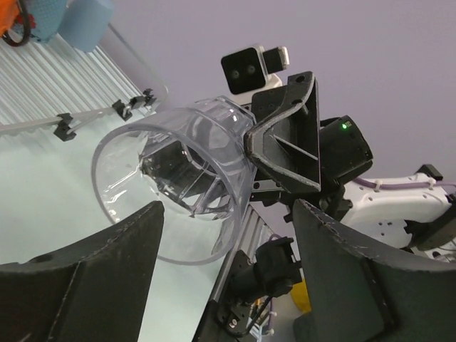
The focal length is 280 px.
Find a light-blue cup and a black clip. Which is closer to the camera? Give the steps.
Light-blue cup: at (86, 21), depth ≈ 53.2 cm
Black clip: at (60, 132), depth ≈ 39.4 cm
Comparison: 39.4 < 53.2
Closer: black clip
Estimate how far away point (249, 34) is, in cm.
67.6
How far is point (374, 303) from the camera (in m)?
0.065
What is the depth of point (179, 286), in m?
0.455
